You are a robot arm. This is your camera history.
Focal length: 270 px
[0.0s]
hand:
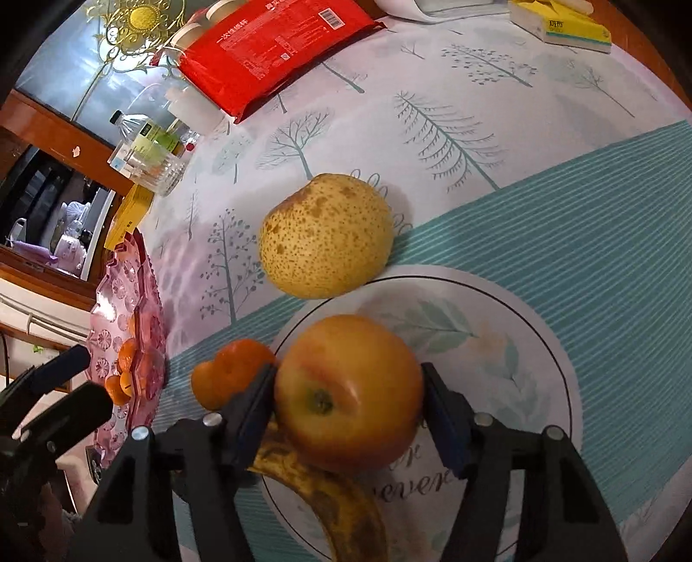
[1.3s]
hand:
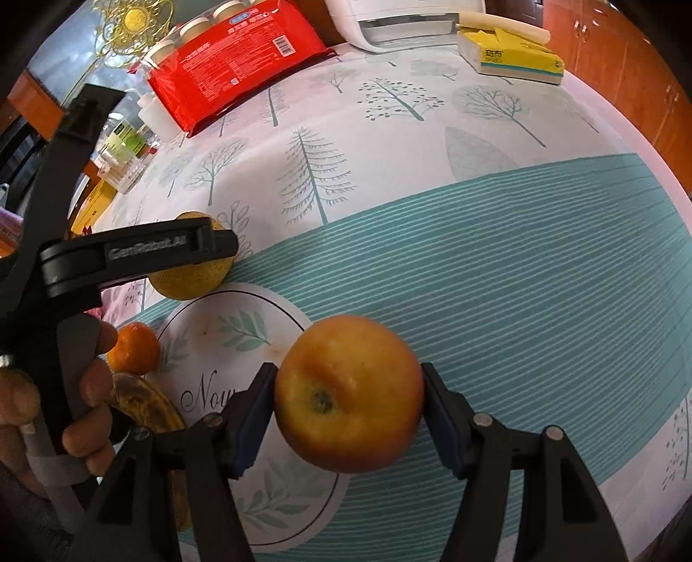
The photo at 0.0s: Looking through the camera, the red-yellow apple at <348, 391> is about 3.2 inches away.
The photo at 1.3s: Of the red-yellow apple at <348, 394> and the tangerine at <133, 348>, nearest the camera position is the red-yellow apple.
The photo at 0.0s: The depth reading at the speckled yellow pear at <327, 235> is 4.3 inches.
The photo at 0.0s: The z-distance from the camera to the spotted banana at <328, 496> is 3.9 inches.
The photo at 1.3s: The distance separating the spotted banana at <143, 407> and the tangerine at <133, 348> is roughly 2.0 inches.
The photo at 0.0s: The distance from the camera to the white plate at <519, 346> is 4.3 inches.
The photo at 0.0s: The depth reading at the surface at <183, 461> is 2.3 inches.
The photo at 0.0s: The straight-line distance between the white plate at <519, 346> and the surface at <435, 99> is 8.1 inches.
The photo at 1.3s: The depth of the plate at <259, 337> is 6.5 inches.
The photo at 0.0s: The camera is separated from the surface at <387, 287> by 5.8 inches.
